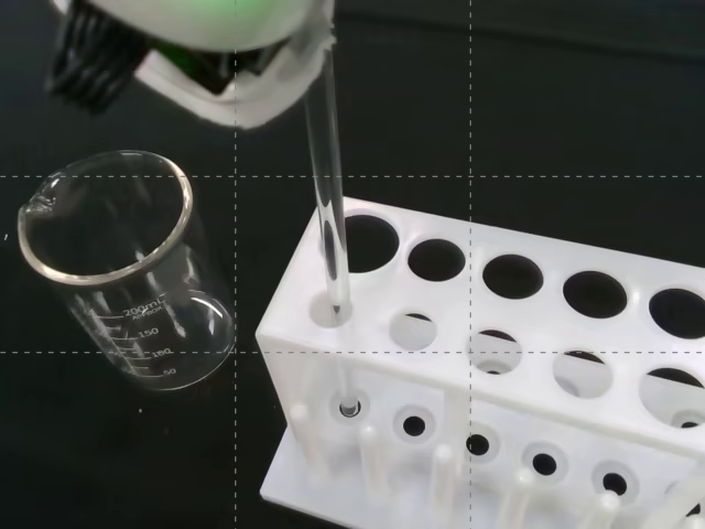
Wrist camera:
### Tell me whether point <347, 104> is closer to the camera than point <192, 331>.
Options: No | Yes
No

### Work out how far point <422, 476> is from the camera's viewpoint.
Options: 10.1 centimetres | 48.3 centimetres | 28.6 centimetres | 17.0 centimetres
28.6 centimetres

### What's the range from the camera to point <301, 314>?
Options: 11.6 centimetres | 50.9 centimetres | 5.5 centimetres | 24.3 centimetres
24.3 centimetres

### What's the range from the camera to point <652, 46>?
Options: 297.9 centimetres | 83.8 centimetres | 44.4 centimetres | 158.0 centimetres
44.4 centimetres

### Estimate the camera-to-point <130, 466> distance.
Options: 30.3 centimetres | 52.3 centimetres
30.3 centimetres

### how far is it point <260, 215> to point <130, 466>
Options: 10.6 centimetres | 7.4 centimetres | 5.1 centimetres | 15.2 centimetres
15.2 centimetres

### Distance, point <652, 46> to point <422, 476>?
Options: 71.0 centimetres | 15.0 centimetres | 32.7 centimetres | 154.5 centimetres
32.7 centimetres

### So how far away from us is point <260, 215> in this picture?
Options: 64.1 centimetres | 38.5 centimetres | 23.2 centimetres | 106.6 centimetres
38.5 centimetres

